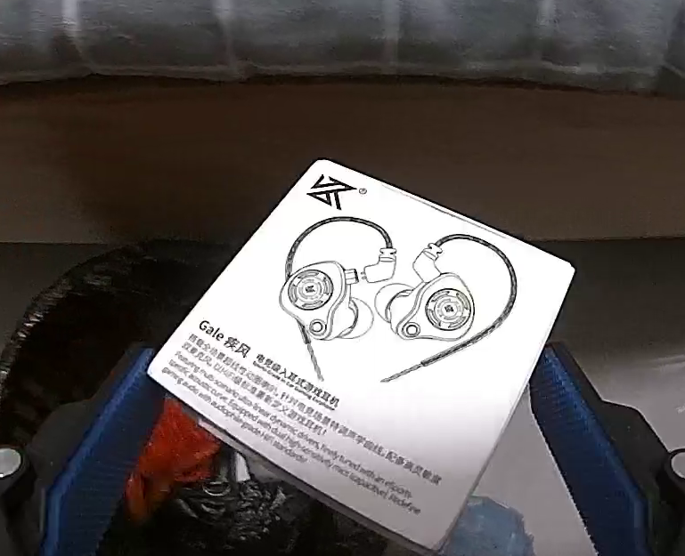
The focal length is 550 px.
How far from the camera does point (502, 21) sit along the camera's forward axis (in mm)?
149

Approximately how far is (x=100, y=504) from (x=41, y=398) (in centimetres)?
34.2

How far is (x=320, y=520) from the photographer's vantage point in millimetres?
392

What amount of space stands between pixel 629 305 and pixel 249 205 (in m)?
0.510

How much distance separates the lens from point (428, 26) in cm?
15.0

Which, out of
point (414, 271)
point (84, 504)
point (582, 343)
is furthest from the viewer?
point (582, 343)

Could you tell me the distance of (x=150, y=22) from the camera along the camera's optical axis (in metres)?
0.144

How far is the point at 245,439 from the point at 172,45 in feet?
0.388

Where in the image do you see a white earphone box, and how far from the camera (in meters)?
(366, 352), 0.109 meters

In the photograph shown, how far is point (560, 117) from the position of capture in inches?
8.89

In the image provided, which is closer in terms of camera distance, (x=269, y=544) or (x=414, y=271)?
(x=414, y=271)

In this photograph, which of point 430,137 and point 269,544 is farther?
point 269,544

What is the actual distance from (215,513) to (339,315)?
1.648 ft

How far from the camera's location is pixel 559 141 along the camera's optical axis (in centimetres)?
24.5

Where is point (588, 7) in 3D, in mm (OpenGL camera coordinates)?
(77, 82, -143)

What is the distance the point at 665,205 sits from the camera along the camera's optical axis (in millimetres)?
316

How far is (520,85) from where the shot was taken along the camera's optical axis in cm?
20.5

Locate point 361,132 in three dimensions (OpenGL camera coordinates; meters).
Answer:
(0.008, 0.065, -0.239)
